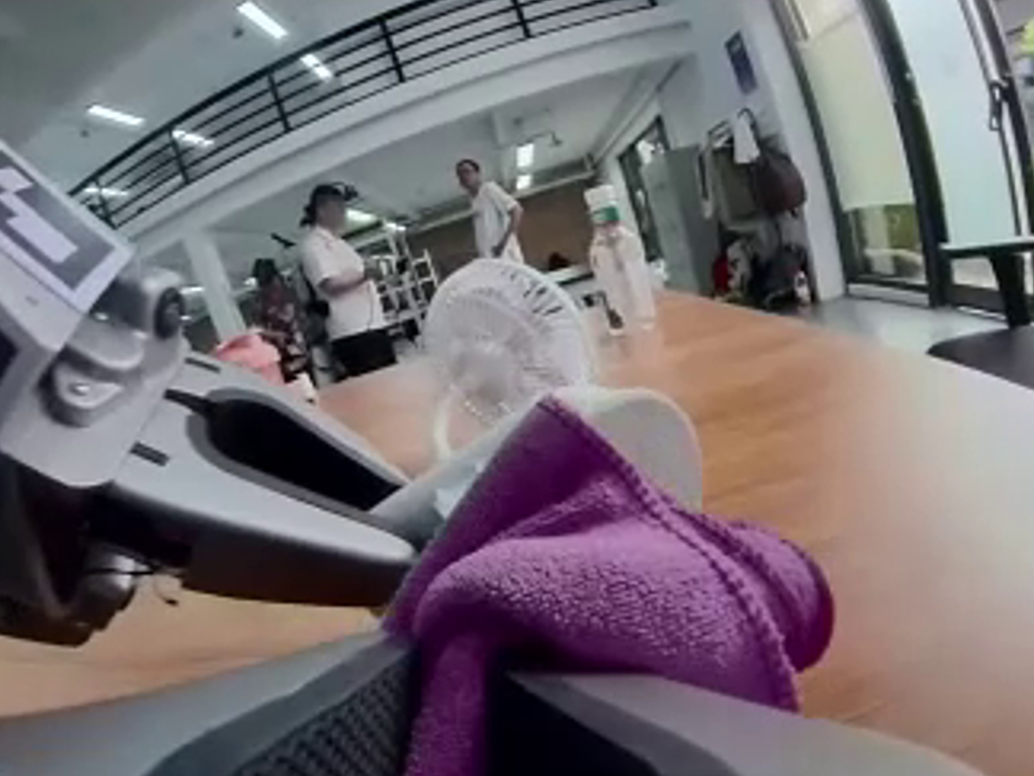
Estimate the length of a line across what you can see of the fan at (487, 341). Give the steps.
Physical span: about 11.2 cm
Endpoints: (438, 365), (574, 301)
Span in pixels = sqrt((574 - 438)^2 + (365 - 301)^2) = 150 px
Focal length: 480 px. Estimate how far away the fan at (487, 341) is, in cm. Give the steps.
Depth = focal length * physical span / span in pixels = 480 * 11.2 / 150 = 35.8 cm
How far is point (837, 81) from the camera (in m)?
2.339
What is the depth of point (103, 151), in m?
4.309
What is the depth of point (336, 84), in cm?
406.4
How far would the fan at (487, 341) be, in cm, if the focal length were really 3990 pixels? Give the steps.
Depth = focal length * physical span / span in pixels = 3990 * 11.2 / 150 = 297.9 cm
